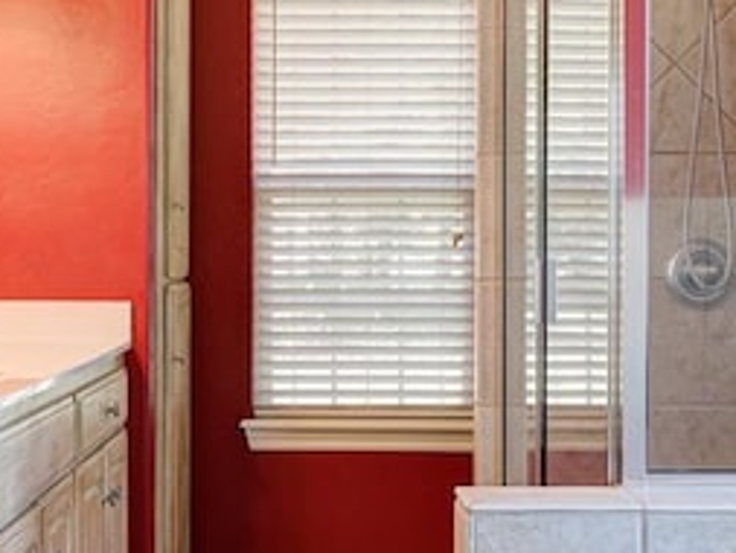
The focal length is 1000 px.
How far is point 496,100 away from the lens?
104 inches

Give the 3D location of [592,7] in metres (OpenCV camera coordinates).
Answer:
(0.40, -0.48, 1.81)

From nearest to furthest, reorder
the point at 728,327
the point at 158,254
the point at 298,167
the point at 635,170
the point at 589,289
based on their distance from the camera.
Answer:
the point at 635,170
the point at 589,289
the point at 728,327
the point at 158,254
the point at 298,167

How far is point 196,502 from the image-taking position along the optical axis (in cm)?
313

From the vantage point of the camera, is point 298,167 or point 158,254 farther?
point 298,167

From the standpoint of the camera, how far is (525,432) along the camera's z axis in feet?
8.06

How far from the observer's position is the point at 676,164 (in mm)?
2086

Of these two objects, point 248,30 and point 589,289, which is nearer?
point 589,289

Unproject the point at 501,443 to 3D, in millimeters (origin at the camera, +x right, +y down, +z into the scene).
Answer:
(344, 433, 2627)

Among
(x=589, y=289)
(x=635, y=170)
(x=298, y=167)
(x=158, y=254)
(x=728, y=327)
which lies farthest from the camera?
(x=298, y=167)

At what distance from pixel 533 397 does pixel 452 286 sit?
82 centimetres

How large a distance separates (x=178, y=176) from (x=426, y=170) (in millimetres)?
774

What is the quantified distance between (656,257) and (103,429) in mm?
1323

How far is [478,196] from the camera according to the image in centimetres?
266

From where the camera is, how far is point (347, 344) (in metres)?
3.15

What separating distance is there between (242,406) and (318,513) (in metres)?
0.41

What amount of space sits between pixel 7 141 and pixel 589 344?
1.61 metres

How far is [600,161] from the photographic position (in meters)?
1.72

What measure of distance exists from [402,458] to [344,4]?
56.1 inches

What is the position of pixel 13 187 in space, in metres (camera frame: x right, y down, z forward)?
(-0.93, -0.23, 2.59)

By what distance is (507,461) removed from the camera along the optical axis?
259 cm

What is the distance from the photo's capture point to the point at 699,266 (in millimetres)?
2167
